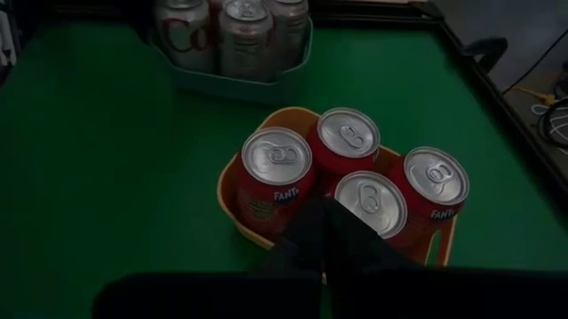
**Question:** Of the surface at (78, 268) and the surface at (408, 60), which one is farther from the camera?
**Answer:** the surface at (408, 60)

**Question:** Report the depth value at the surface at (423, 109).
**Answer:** about 45.8 centimeters

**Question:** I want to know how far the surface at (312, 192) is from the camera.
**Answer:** about 23.7 centimeters

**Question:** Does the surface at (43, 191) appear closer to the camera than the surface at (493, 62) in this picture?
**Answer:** yes

